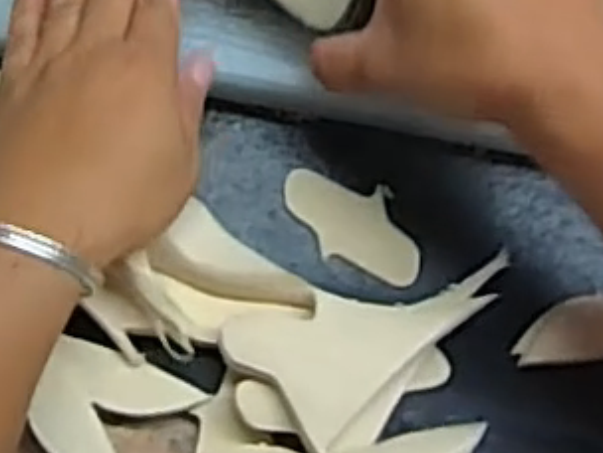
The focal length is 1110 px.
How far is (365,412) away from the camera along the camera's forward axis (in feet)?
1.489

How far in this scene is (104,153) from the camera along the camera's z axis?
1.342 ft

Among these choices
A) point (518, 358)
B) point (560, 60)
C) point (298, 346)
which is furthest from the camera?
point (518, 358)

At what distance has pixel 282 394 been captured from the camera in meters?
0.448

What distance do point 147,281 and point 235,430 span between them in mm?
74

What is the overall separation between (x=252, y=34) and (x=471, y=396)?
0.185m

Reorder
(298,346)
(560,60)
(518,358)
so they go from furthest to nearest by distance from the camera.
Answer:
(518,358) > (298,346) > (560,60)

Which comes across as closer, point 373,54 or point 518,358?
point 373,54

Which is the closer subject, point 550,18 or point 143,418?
point 550,18

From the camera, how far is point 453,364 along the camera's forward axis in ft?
1.605

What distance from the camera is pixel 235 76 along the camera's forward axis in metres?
0.488

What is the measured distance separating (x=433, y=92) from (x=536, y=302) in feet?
0.446

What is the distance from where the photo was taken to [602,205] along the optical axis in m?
0.402

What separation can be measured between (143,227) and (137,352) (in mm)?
70

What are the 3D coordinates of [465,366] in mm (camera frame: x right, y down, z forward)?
(71, 61, 496)

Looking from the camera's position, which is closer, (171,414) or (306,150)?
(171,414)

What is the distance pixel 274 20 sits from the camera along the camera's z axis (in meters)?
0.499

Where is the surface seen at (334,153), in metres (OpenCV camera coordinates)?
(0.015, -0.034, 0.524)

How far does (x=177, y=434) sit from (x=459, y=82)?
18.8 centimetres

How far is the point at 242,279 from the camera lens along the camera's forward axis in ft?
1.532

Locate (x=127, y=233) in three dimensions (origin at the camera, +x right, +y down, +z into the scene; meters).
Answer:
(-0.065, 0.003, 0.412)

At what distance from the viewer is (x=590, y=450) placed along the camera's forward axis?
1.614 feet

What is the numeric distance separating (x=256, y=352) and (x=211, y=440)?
0.145 ft
